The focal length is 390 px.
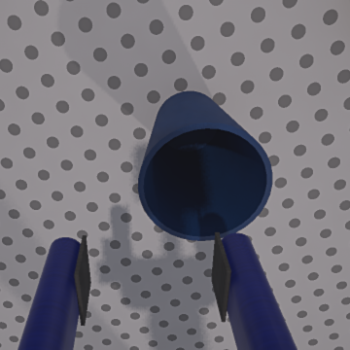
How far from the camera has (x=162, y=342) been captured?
395mm

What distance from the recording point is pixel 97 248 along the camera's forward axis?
0.338 metres

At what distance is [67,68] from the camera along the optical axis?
0.874 feet

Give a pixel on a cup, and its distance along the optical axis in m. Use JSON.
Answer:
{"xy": [202, 170], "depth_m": 0.271}

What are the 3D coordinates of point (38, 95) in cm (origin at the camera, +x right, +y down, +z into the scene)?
(-9.9, -5.8, 27.4)

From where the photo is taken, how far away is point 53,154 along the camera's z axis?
0.295 metres

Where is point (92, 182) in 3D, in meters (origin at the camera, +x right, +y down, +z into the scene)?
(-0.067, 0.006, 0.308)

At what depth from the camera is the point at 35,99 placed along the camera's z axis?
275 mm

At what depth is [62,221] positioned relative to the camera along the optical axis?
0.323 metres

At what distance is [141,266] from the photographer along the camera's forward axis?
1.145 feet

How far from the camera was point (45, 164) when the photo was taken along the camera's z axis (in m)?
0.298

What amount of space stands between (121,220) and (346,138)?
0.618 ft

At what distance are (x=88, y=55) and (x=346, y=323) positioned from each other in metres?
0.347
